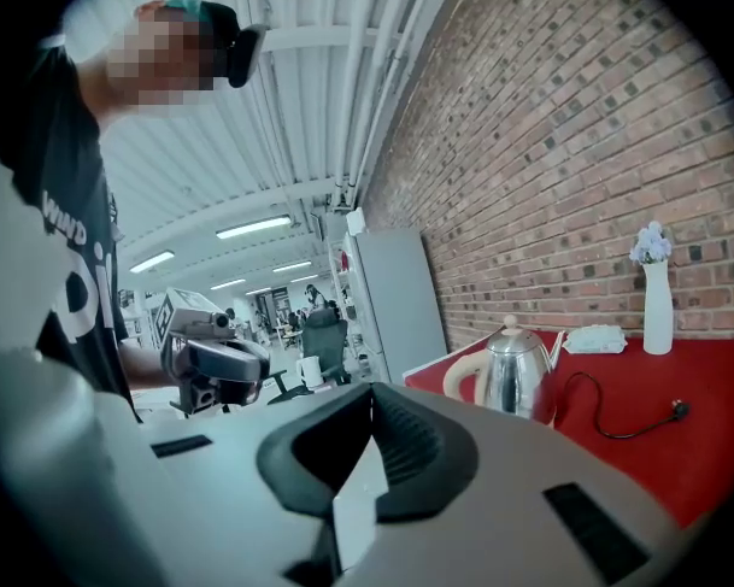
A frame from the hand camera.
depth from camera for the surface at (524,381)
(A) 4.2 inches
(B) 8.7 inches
B
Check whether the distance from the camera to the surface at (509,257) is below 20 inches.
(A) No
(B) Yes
A
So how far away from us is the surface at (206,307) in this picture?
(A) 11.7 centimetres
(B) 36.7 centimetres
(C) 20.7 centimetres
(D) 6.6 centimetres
C
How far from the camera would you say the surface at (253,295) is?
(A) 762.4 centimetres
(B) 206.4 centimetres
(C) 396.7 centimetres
C
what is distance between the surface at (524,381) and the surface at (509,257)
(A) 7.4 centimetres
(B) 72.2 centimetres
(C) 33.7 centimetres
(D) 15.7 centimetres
B
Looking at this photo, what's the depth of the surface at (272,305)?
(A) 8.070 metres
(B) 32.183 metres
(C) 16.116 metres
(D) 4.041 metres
D
